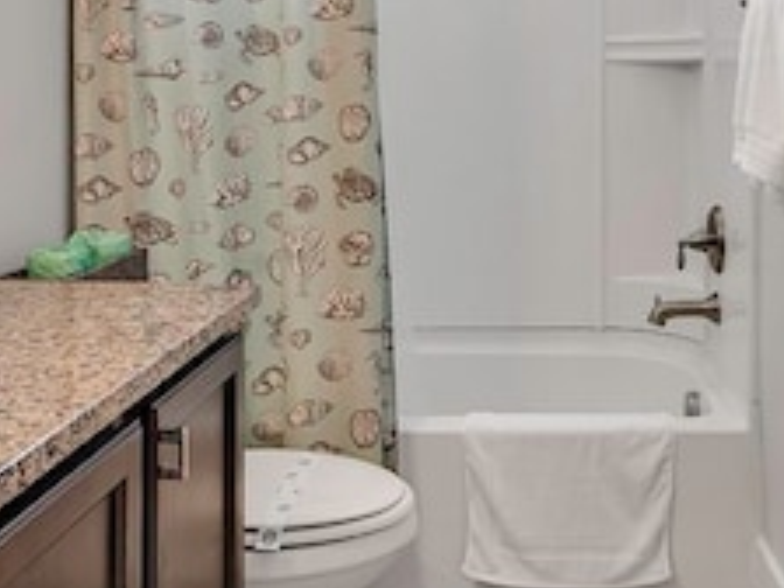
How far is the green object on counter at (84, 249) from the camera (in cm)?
204.1
